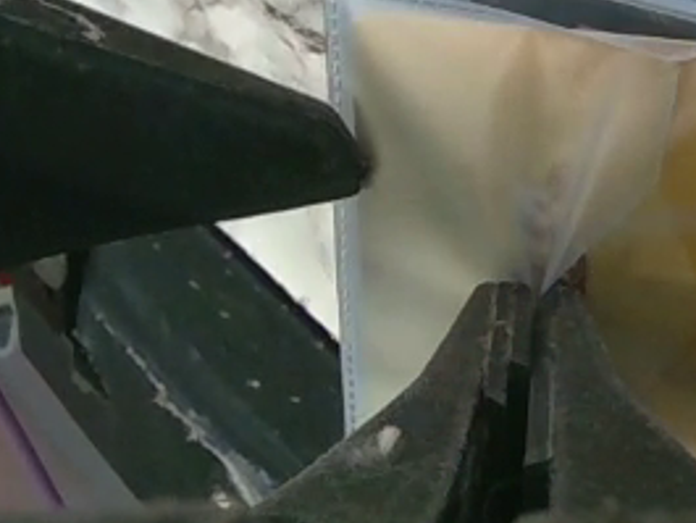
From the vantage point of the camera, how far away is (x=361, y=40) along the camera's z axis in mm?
143

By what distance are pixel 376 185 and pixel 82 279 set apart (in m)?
0.23

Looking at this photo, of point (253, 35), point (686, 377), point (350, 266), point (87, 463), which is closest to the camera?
point (686, 377)

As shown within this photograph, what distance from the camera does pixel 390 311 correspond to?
0.527 ft

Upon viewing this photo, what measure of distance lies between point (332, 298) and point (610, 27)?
0.407 ft

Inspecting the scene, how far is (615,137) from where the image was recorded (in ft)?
0.43

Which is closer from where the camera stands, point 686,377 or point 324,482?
point 324,482

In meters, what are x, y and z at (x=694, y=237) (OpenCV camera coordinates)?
(0.042, -0.003, 0.134)

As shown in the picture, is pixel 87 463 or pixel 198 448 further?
pixel 87 463

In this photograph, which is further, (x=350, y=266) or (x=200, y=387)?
(x=200, y=387)

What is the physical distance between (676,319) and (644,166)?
2.0 cm

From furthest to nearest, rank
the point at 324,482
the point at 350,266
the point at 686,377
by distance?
1. the point at 350,266
2. the point at 686,377
3. the point at 324,482

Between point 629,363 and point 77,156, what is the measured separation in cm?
7.4

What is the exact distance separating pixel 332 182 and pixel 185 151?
0.060 ft

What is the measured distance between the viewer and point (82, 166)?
0.15 meters

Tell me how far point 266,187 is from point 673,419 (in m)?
0.06

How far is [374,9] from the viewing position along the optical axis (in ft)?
0.46

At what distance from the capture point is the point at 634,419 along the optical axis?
0.311 ft

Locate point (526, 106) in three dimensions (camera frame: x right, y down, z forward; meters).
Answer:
(0.022, -0.019, 0.136)

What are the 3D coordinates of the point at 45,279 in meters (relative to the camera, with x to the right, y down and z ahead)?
(-0.093, 0.005, 0.389)

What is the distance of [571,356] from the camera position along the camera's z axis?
0.364ft

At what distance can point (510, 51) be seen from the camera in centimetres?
13.4

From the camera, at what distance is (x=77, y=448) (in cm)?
42.5
